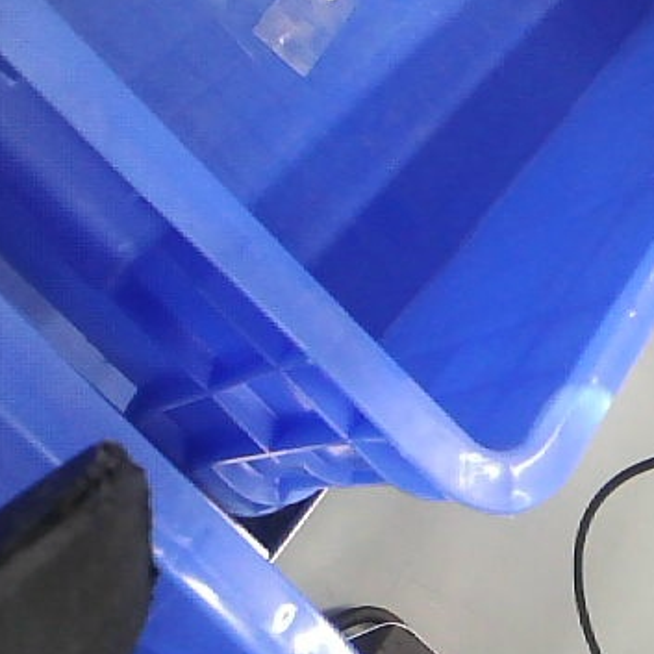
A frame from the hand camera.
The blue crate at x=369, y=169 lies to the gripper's left.
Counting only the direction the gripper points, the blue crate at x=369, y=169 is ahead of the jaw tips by 31.6 centimetres.
